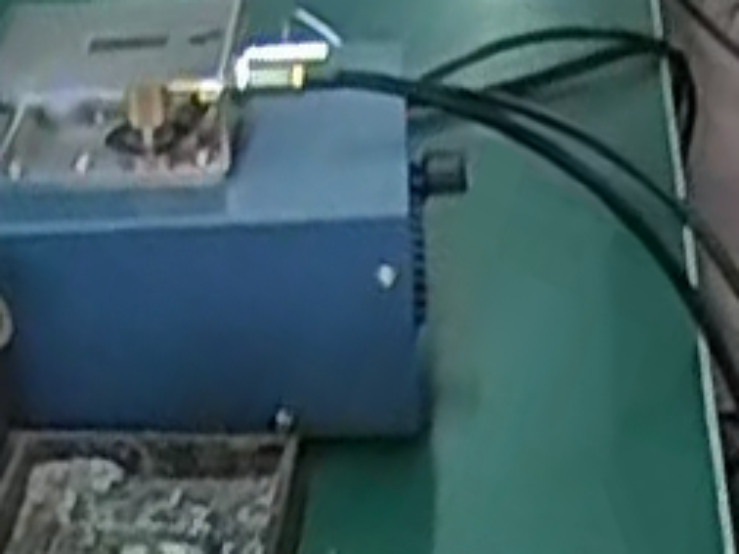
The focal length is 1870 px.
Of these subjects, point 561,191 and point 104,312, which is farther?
point 561,191

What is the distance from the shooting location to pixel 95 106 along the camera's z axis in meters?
0.508

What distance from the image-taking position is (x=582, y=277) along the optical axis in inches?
20.85

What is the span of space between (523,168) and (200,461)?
0.126 meters

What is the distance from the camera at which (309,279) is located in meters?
0.455

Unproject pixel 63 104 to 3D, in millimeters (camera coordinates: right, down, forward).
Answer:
(-84, -48, 511)

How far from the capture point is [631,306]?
1.729 feet

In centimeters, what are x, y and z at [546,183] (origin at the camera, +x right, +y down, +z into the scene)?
(4.8, -2.6, 51.6)

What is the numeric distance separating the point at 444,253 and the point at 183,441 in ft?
0.398

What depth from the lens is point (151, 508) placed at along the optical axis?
45.8 cm

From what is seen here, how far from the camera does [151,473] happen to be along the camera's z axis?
0.464 meters

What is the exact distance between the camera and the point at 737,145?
53.72 inches

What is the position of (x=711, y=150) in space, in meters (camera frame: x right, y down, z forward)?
(0.242, -0.090, 1.358)

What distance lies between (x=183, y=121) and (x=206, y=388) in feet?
0.243

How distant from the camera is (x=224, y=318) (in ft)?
1.518

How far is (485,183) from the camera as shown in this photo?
534 millimetres

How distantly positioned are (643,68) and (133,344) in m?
0.287

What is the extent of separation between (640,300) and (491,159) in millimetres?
57

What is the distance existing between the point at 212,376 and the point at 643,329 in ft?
0.425
